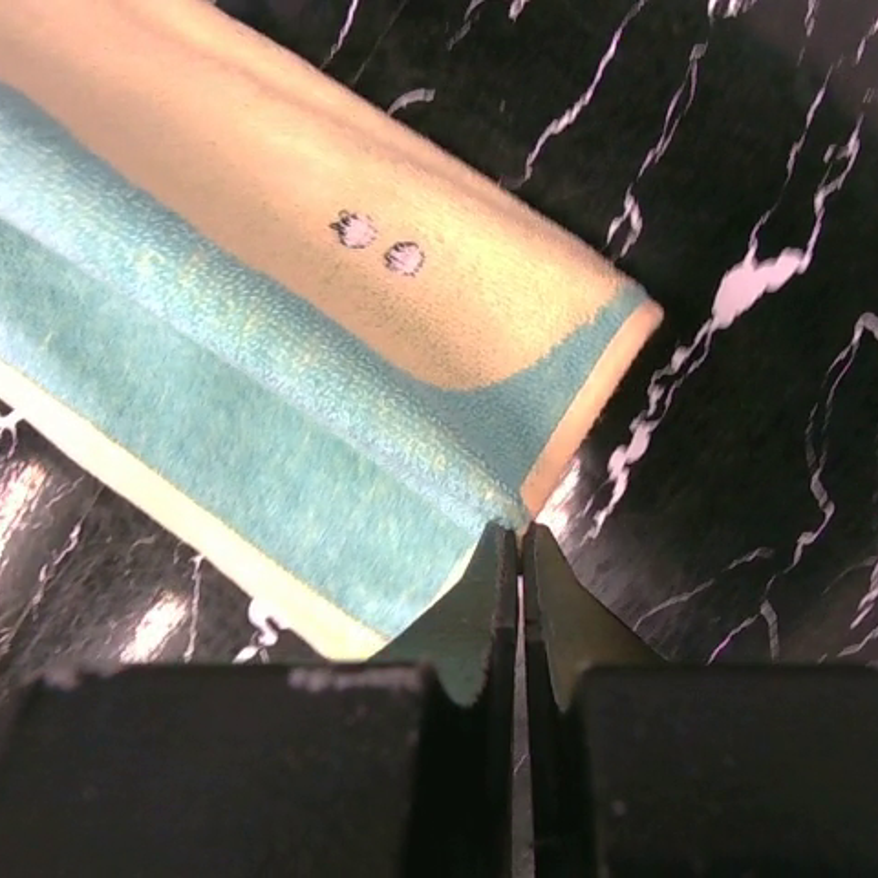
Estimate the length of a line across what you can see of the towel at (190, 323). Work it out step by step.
Real size ≈ 14.7 cm
Endpoints: (91, 471), (347, 92)
Size in the image = √((347 - 91)² + (471 - 92)²) = 457 px
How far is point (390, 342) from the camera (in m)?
0.184
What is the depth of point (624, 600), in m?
0.217
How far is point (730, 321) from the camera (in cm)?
19.8
